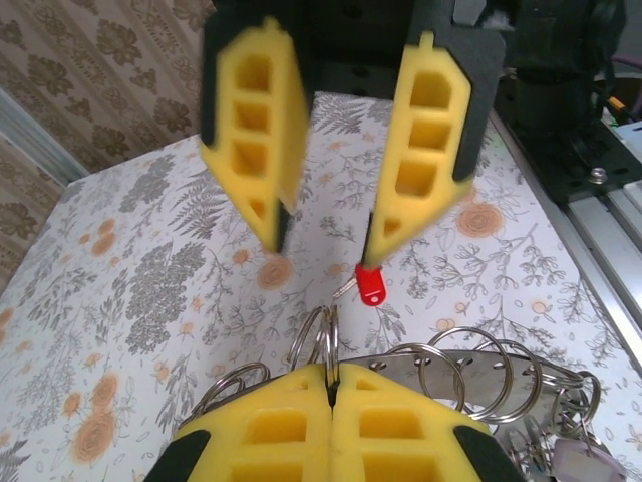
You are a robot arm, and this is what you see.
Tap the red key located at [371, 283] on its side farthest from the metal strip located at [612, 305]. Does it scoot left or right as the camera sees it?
right
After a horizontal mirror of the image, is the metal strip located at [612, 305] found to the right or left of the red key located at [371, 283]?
left
